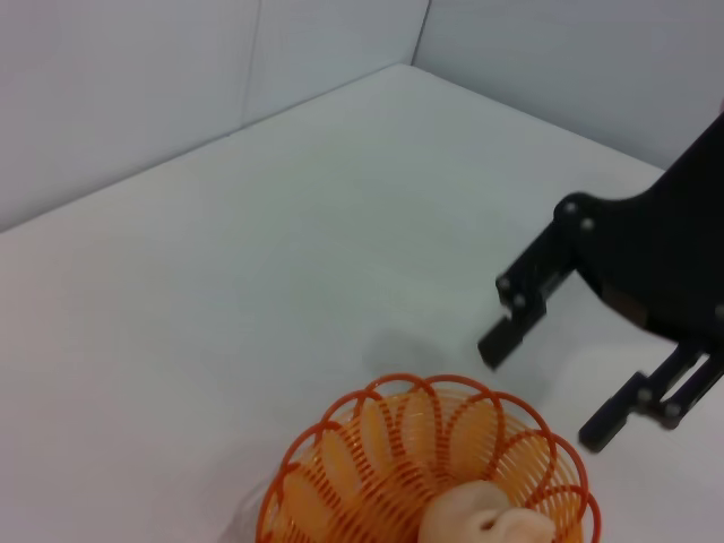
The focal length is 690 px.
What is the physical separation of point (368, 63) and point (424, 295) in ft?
1.329

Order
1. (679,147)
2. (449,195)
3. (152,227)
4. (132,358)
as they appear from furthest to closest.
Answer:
(679,147)
(449,195)
(152,227)
(132,358)

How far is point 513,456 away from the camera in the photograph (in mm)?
358

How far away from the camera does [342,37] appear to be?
0.719 meters

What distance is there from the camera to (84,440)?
0.334m

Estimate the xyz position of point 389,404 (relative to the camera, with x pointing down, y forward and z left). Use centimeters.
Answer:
(6.5, 34.5, -1.8)

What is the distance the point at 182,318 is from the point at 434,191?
301 mm

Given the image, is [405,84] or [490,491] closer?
[490,491]

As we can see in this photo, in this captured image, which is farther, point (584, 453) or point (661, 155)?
point (661, 155)

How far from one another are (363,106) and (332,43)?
0.262 ft

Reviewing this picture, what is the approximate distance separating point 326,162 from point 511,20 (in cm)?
37.6

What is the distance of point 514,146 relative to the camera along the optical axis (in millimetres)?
777

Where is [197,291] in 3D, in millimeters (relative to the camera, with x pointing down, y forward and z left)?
(11, 441, 101)

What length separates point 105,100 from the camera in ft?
1.525

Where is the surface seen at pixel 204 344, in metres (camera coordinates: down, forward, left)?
(0.041, 0.405, 0.088)

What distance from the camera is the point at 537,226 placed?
63.3cm

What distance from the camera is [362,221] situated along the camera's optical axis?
1.850 ft

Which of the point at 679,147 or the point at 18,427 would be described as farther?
the point at 679,147

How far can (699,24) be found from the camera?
0.772 m

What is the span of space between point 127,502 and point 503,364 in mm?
254

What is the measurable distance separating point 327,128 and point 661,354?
37.0 cm

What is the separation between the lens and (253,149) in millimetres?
611

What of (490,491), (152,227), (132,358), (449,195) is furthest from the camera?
(449,195)
